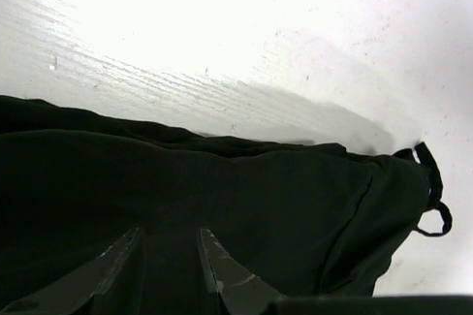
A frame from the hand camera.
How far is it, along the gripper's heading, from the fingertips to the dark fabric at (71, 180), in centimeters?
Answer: 3.3
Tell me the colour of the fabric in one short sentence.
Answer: The fabric is a very dark, blackish green.
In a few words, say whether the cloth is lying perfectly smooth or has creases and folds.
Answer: Creased and folded
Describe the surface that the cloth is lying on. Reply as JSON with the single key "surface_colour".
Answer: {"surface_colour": "white"}
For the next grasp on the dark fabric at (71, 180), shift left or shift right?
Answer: left
